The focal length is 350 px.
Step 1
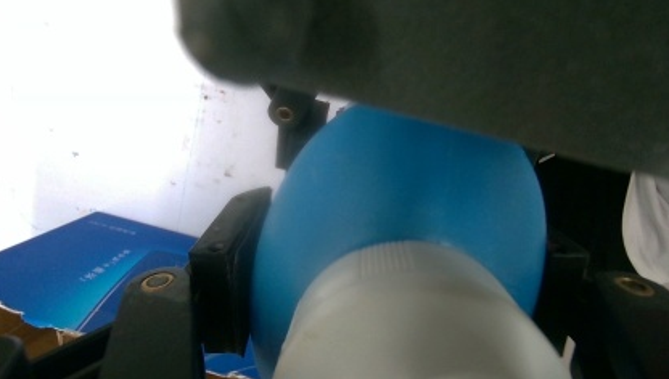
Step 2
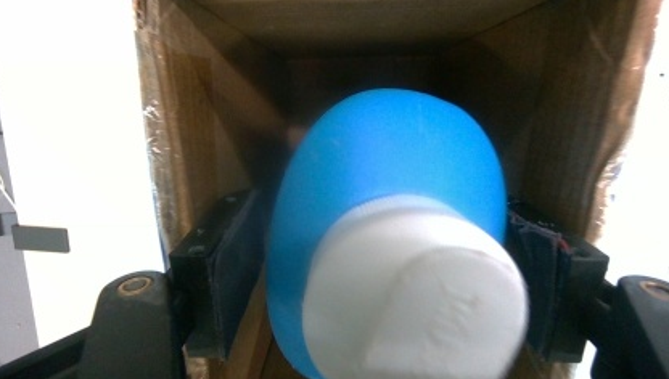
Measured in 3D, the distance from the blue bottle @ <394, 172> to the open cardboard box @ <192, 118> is 52 mm.
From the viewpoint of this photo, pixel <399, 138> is 67 mm away.
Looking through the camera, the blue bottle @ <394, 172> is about 66 mm away.
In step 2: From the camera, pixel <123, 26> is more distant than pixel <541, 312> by 164 mm.
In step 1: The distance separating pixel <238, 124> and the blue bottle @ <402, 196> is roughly 299 mm.
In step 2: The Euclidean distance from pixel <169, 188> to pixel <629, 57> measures 98 mm.
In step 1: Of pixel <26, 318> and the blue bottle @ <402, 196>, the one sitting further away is pixel <26, 318>.
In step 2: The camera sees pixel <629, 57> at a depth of 67 mm.
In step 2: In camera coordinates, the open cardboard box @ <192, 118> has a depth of 85 mm.
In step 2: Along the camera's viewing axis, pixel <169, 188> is 78 mm out.
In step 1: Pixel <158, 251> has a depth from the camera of 321 mm.
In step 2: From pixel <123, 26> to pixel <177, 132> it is 215 mm.
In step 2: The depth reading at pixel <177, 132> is 78 mm.
